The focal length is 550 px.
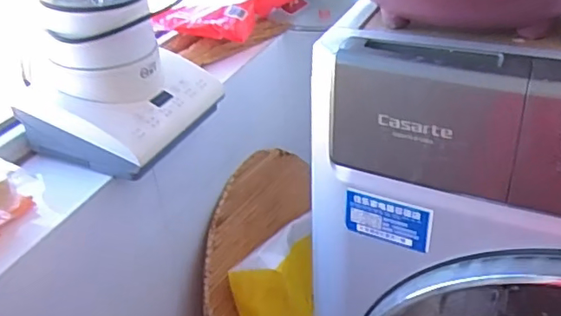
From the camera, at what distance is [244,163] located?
1105 mm

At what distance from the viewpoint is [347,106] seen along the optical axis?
48.5 centimetres

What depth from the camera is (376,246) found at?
1.785 feet

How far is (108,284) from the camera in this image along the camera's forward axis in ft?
2.895

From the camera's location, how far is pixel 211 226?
102.3 cm

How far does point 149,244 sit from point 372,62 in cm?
59.0

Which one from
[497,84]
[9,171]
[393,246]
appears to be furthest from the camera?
[9,171]

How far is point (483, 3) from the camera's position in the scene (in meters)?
0.472

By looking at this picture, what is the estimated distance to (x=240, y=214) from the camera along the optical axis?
1058mm

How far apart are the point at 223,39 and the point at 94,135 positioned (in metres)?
0.376

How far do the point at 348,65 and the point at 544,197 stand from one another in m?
0.193

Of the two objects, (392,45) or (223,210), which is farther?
(223,210)

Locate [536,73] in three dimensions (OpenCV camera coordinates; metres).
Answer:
(0.197, -0.065, 0.410)

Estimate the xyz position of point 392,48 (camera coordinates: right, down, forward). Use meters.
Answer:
(0.099, -0.097, 0.477)

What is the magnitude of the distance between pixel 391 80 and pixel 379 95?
18mm

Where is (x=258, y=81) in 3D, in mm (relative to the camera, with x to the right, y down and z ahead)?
(-44, -159, 1137)

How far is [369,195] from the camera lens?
0.522 metres

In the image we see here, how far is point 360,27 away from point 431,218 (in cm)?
19.6

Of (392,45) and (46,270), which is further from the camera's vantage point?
(46,270)

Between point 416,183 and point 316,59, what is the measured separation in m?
0.148

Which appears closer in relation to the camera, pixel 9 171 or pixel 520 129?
pixel 520 129

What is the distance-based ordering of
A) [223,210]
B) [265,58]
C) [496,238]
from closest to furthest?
[496,238]
[223,210]
[265,58]

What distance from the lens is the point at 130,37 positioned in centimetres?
74.6
